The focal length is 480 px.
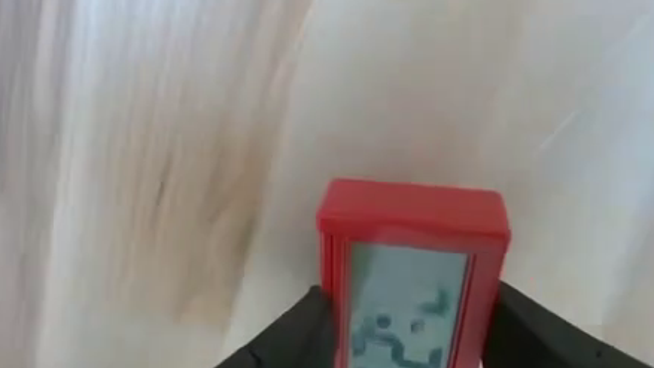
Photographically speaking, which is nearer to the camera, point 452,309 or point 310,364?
point 310,364

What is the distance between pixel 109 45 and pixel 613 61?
109 mm

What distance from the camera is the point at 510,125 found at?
110 millimetres

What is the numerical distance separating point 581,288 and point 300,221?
7.7 centimetres

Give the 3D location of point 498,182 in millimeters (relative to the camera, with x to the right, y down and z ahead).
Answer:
(41, 0, 113)

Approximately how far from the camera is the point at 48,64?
0.104 meters

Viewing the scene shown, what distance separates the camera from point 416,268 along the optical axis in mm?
92

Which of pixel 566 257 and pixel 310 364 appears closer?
pixel 310 364

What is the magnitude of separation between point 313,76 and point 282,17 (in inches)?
0.53

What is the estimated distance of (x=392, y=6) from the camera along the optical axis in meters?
0.103

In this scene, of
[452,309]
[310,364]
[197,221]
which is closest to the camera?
[310,364]

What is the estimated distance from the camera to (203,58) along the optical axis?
105mm

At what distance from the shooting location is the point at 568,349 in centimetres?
6.7

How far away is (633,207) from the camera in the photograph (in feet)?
0.381

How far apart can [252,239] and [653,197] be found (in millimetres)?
101

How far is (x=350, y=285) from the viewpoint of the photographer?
0.315ft

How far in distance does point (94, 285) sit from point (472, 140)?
96mm

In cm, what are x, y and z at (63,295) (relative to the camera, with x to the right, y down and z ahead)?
(-6.3, 2.7, 11.8)

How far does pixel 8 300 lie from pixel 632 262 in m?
0.157

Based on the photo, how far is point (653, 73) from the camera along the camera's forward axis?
0.107 m

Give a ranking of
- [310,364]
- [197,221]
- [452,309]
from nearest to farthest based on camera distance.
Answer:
[310,364]
[452,309]
[197,221]

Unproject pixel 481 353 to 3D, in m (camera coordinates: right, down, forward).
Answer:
(0.031, 0.034, 0.093)
